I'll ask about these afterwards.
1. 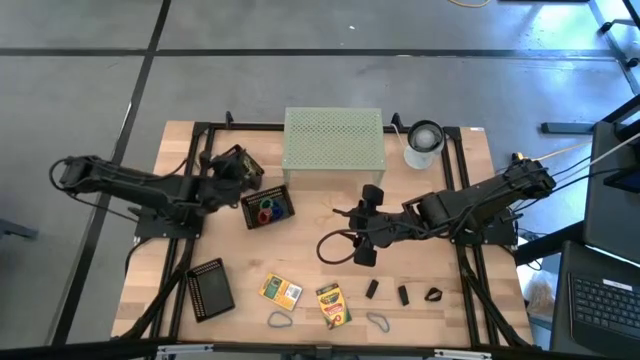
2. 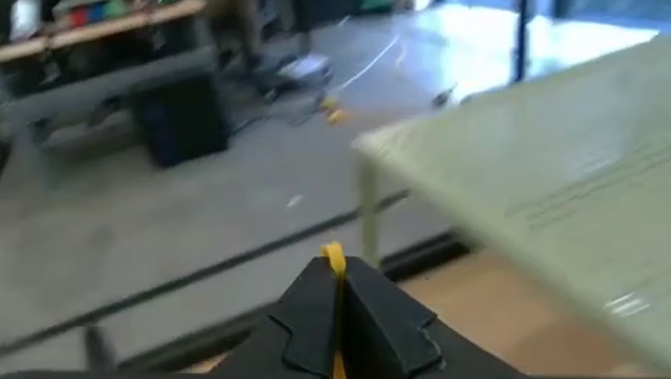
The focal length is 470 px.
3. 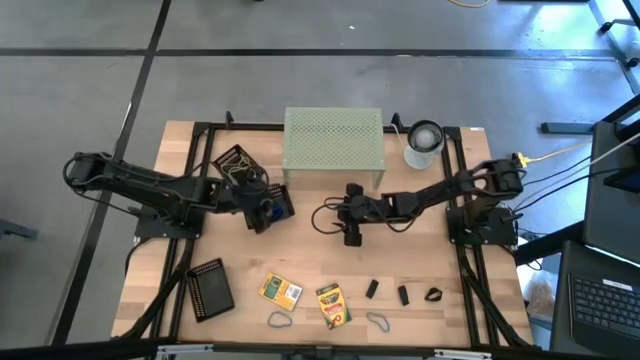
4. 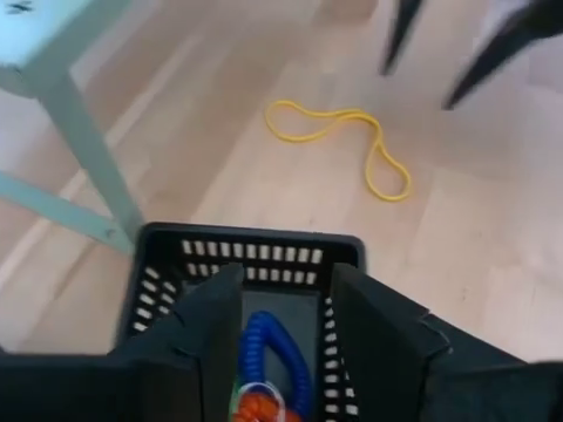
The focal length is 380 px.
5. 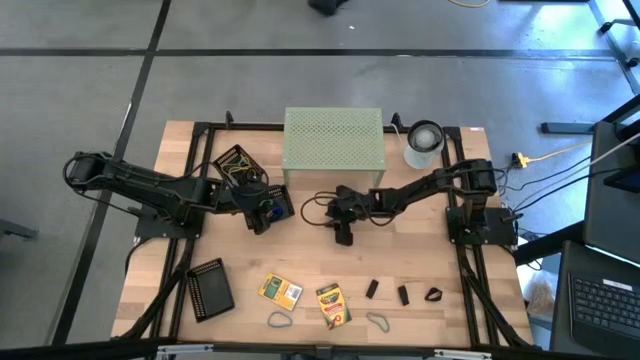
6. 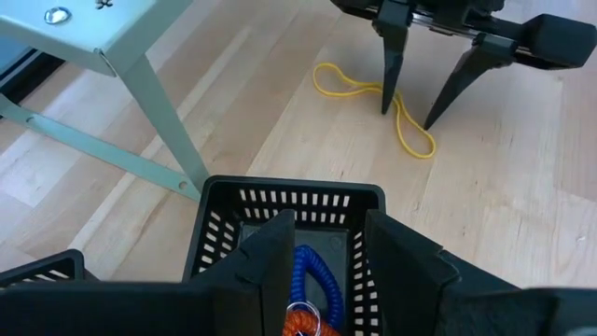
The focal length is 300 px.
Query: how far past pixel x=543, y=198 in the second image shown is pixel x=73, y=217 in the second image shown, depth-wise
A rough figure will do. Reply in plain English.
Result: Pixel x=73, y=217 in the second image shown is farther from the camera than pixel x=543, y=198 in the second image shown by 7 ft.
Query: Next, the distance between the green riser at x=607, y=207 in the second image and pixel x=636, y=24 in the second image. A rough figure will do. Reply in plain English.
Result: Measured point to point, the green riser at x=607, y=207 in the second image and pixel x=636, y=24 in the second image are 11 ft apart.
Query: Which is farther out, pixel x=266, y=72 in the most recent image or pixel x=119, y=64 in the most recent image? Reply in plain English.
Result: From the camera's viewpoint, the farther of pixel x=266, y=72 in the most recent image and pixel x=119, y=64 in the most recent image is pixel x=266, y=72 in the most recent image.
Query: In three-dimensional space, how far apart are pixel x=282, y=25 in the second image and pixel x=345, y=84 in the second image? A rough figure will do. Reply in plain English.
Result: Pixel x=282, y=25 in the second image and pixel x=345, y=84 in the second image sit about 3 ft from each other.
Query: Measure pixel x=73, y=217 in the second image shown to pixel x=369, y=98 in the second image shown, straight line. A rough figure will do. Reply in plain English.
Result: Pixel x=73, y=217 in the second image shown and pixel x=369, y=98 in the second image shown are 7 ft apart.
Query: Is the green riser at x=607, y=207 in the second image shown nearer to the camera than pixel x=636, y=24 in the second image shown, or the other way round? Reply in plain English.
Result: Checking pixel x=636, y=24 in the second image shown against the green riser at x=607, y=207 in the second image shown, the one with less depth is the green riser at x=607, y=207 in the second image shown.
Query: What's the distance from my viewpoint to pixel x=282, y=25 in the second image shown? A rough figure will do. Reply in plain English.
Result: The camera is separated from pixel x=282, y=25 in the second image shown by 13 ft.
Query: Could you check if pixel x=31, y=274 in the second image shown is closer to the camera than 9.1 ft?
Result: yep
